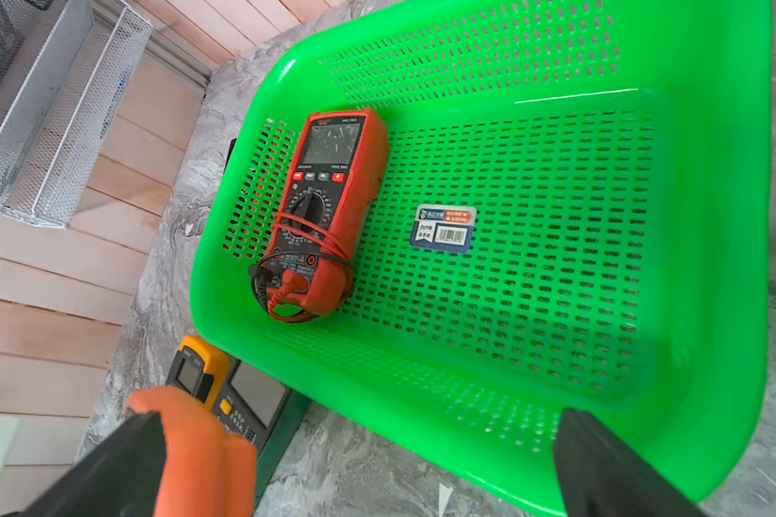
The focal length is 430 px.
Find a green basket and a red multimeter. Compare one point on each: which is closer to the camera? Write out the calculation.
Green basket: at (562, 83), depth ≈ 31.1 cm
Red multimeter: at (301, 274), depth ≈ 34.6 cm
Comparison: 31.1 < 34.6
Answer: green basket
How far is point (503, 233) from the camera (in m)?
0.313
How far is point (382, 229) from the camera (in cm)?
38.5
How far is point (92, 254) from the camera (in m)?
0.693
